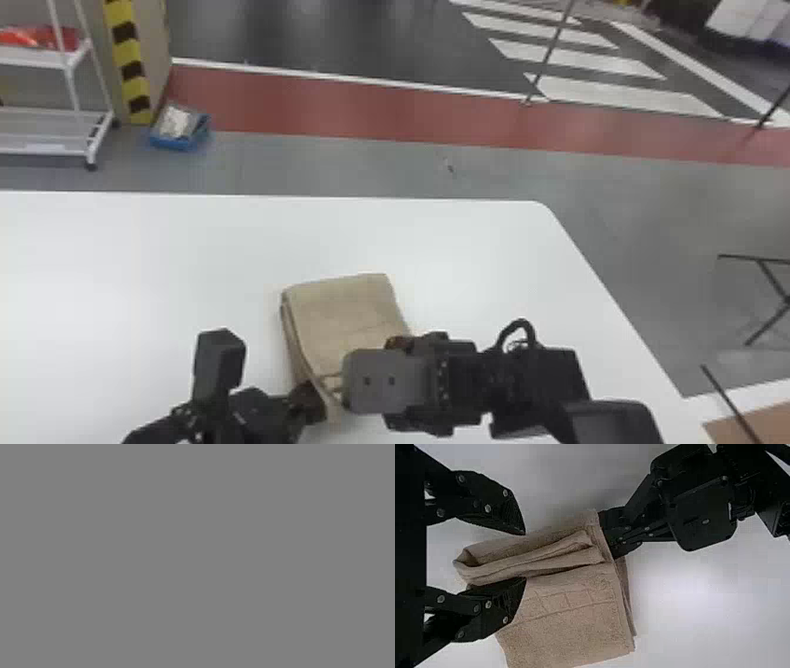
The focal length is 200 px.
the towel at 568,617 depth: 26 cm
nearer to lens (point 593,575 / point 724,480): point 724,480
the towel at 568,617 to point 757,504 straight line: 22 cm
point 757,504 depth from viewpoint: 15 cm
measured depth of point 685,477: 14 cm
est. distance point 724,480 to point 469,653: 39 cm
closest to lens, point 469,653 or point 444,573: point 444,573
